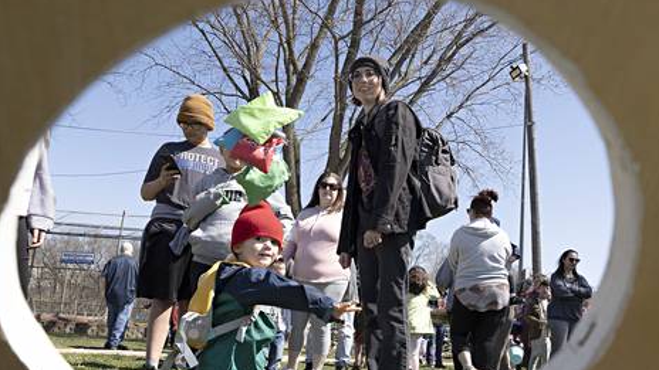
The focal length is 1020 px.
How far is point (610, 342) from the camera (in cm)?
187.4
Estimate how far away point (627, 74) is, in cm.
176.9
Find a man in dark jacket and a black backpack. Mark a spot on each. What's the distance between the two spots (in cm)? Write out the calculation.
Man in dark jacket: pixel (379, 236), depth ≈ 461.6 cm
Black backpack: pixel (433, 173), depth ≈ 490.6 cm
Offset across the image ≈ 39.5 cm
Depth offset = 490.6 - 461.6 = 29.0 cm
Straight-line distance = √(offset across the image² + depth offset²) = √(39.5² + 29.0²) = 49.0 cm
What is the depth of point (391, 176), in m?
4.57
